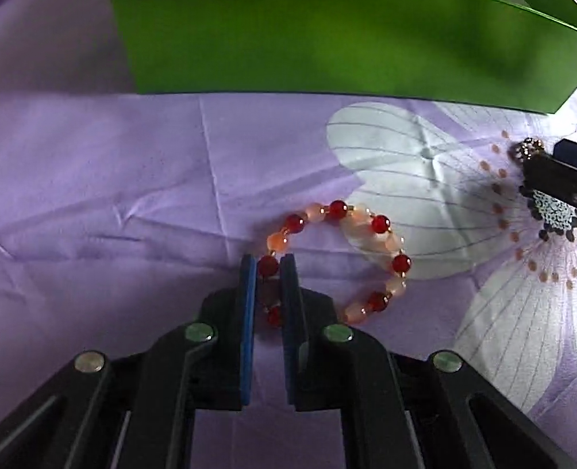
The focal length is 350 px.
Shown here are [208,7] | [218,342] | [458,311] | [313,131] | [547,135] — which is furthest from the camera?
[547,135]

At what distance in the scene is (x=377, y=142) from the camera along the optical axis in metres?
0.16

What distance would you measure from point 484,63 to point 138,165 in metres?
0.18

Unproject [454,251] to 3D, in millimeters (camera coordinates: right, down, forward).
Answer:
(74, 10, 147)

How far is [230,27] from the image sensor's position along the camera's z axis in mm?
123

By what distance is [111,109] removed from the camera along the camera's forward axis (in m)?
0.15

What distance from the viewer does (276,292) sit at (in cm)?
13.1

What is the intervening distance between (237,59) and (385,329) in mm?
129

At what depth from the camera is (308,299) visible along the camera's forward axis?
0.10 m

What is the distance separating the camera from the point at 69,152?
139mm

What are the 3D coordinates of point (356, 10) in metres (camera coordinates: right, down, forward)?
(0.029, -0.088, 0.118)

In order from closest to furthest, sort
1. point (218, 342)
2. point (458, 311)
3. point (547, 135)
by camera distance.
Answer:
point (218, 342) < point (458, 311) < point (547, 135)

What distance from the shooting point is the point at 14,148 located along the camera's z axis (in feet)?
0.44

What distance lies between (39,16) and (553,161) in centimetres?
34.1

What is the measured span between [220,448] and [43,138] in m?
0.16

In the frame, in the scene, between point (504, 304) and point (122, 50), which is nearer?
point (504, 304)

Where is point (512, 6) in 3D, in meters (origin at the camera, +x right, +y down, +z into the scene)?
(0.105, -0.096, 0.111)

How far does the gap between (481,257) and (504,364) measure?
5.2cm

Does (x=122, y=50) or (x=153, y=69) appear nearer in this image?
(x=153, y=69)

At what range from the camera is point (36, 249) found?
12.1 centimetres

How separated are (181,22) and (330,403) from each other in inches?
5.52

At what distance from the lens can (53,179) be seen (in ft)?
0.44

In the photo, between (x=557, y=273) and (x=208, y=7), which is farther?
(x=557, y=273)
